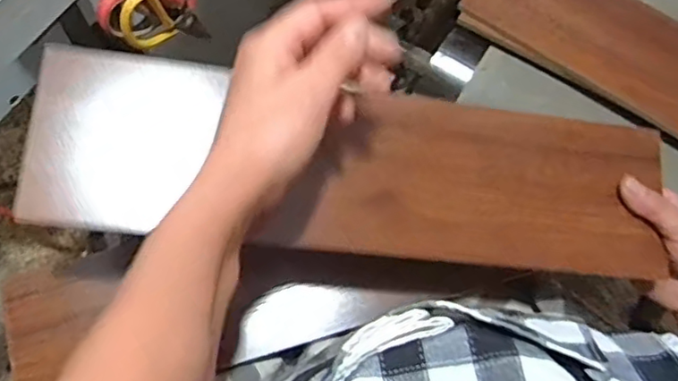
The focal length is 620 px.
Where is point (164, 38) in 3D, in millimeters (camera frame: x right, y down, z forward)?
(-180, -157, 617)

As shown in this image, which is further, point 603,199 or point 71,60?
point 603,199

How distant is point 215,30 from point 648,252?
0.624 metres

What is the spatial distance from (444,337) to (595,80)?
1.381 ft

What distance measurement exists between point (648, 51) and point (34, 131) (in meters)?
0.593

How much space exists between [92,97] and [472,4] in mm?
408

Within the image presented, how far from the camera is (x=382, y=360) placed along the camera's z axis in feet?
1.059

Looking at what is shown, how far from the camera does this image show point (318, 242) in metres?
0.432

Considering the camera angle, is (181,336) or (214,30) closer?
(181,336)

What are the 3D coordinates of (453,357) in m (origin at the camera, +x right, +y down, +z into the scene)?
(0.057, 0.084, 0.322)

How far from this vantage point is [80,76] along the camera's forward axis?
0.407 metres

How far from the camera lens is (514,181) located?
47.3 cm

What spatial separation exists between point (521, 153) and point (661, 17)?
12.74 inches

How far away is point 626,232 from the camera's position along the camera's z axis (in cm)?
48.9

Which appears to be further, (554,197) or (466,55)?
(466,55)

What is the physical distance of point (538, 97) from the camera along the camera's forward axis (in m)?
0.667

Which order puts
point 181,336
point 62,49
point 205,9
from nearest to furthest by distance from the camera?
point 181,336 → point 62,49 → point 205,9

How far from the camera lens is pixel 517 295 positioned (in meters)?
0.552

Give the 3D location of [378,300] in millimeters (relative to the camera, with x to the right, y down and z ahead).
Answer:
(33, 92, 524)

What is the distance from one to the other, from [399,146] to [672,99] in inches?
14.01

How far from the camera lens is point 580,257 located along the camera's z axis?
18.79 inches

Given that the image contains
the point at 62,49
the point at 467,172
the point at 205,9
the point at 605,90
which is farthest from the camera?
the point at 205,9

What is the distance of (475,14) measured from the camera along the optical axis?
64.5 centimetres
